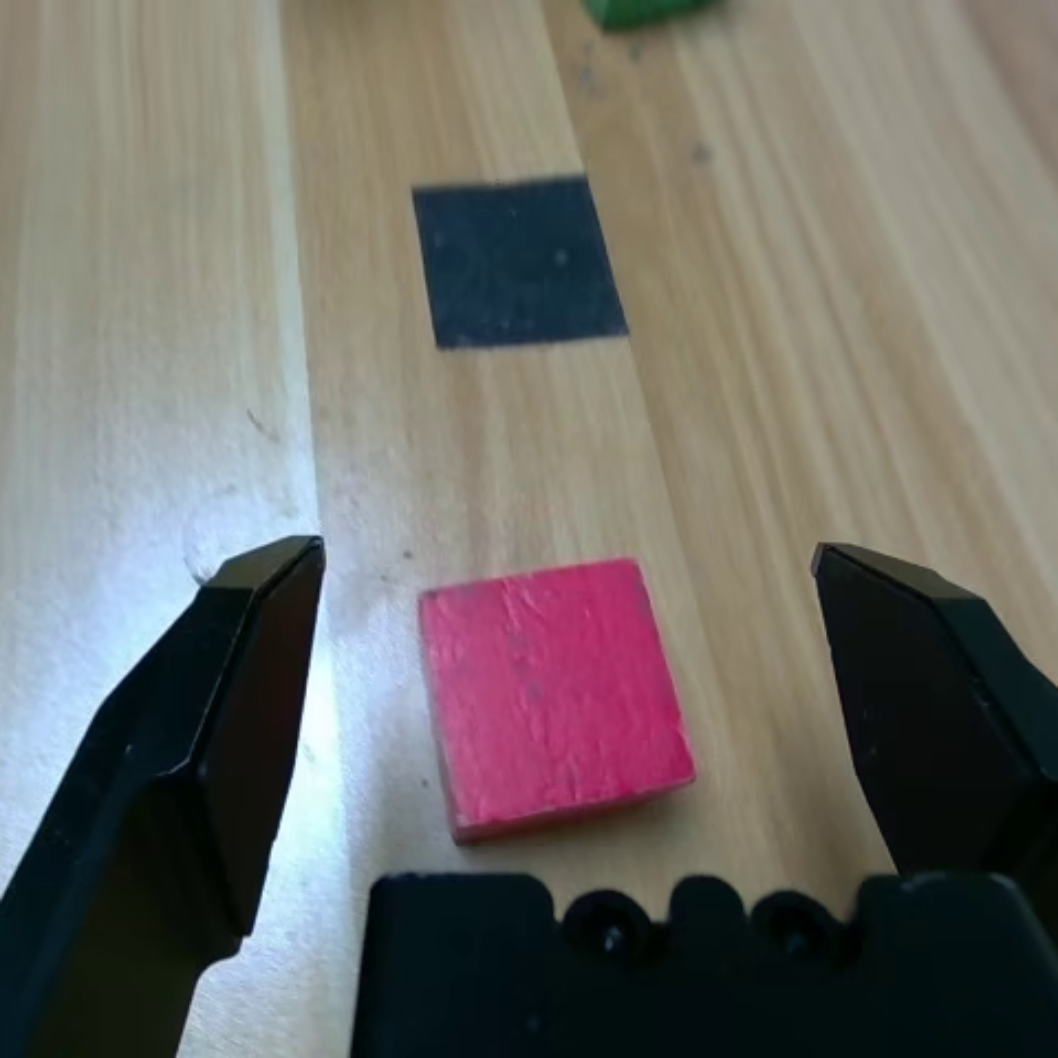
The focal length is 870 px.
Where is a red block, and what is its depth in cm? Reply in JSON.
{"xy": [556, 706], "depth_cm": 14.7}
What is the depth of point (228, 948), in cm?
9.2
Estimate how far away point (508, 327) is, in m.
0.21
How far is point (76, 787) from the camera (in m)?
0.08
